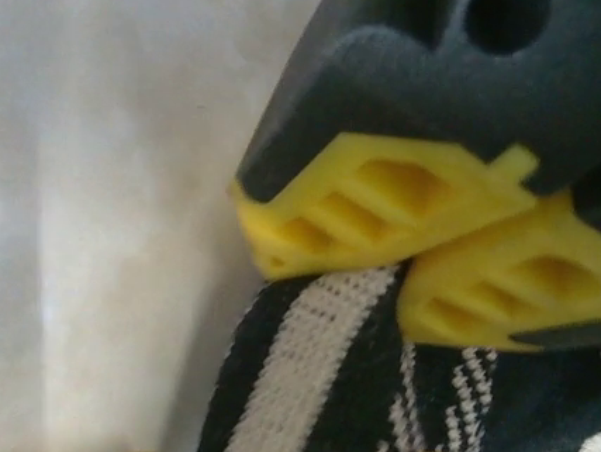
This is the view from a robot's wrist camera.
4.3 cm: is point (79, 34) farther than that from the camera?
yes

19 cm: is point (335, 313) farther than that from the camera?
no

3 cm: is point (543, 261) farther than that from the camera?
yes

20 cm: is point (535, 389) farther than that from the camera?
no

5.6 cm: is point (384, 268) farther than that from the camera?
yes

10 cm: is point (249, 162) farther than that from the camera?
no

